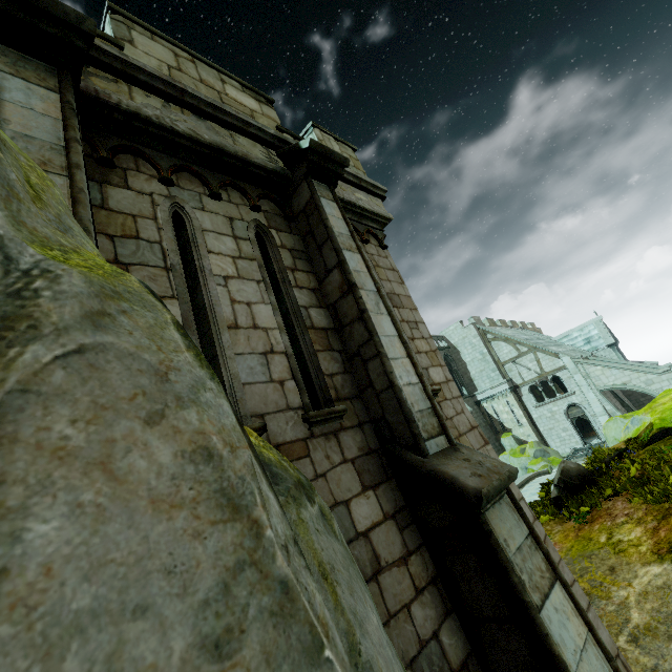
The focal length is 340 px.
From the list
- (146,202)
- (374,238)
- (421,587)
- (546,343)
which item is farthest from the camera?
(546,343)

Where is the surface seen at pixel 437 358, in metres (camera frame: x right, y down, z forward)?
(1.62, 0.36, 5.38)

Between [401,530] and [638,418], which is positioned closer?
[401,530]

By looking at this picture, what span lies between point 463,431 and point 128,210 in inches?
188

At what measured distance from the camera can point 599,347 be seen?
1364 inches

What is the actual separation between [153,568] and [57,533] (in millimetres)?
169

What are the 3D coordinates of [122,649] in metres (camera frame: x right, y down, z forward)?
(-0.33, 0.49, 0.52)

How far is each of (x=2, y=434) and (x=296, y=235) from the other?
4309 mm

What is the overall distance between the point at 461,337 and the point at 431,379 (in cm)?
3110

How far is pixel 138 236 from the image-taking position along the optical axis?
301 cm

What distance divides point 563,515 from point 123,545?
45.8ft

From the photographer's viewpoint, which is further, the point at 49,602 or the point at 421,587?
the point at 421,587

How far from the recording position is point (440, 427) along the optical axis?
3.68m

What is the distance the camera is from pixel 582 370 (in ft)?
89.3

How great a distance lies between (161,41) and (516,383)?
3345cm

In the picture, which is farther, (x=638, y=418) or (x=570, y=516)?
(x=638, y=418)

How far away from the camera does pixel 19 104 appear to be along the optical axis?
94.3 inches

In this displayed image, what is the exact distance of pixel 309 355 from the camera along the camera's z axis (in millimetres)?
3637

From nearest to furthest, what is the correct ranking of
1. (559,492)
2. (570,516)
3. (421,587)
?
(421,587)
(570,516)
(559,492)

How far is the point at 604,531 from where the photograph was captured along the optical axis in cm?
909

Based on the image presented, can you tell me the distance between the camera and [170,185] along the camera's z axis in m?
3.55

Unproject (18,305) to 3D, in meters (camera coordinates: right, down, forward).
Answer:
(-0.69, -0.07, 0.73)

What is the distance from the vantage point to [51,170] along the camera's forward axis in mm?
2299
